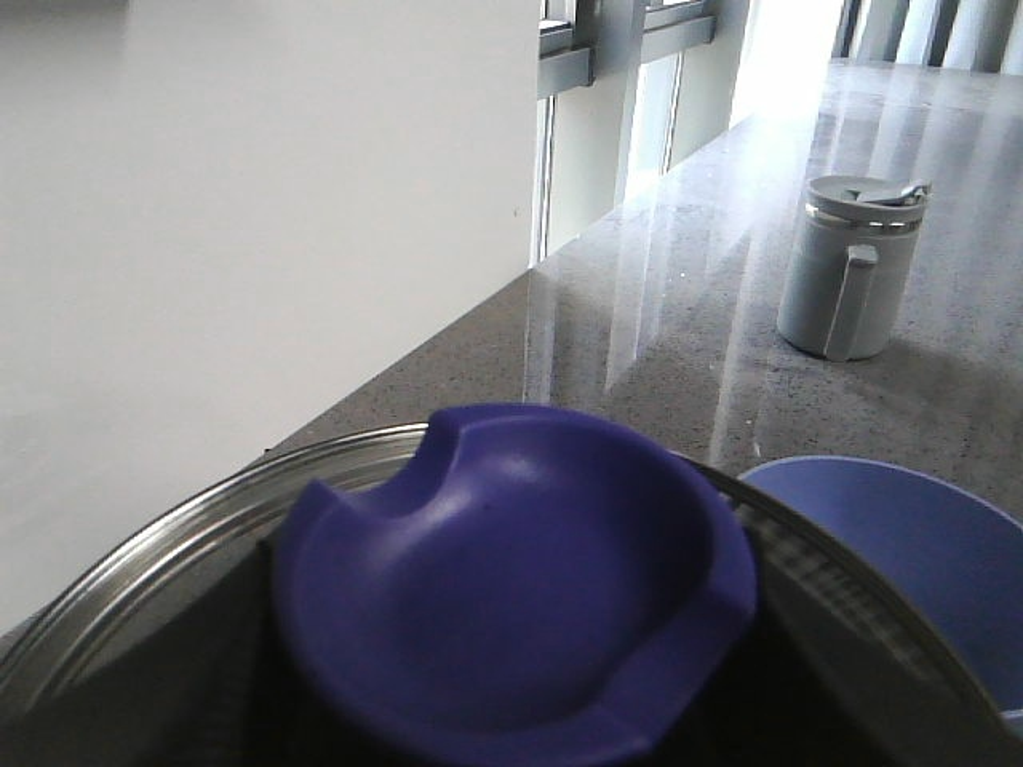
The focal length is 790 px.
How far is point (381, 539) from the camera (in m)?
0.104
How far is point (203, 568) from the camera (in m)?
0.091
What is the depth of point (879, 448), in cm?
50.6
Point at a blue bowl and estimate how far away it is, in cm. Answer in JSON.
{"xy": [528, 600], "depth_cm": 10.4}
